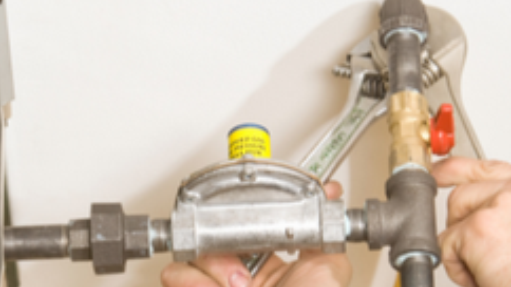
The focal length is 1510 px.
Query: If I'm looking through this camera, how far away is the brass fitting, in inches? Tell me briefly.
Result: 40.6 in or so.
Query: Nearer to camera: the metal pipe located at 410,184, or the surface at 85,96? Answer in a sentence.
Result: The metal pipe located at 410,184 is in front.
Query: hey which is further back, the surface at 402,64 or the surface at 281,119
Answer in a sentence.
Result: The surface at 281,119 is deeper.
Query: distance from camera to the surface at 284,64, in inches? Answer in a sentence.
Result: It's about 47.7 in away.
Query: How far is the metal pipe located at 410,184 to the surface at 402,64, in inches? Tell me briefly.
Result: About 4.4 in, straight-line.
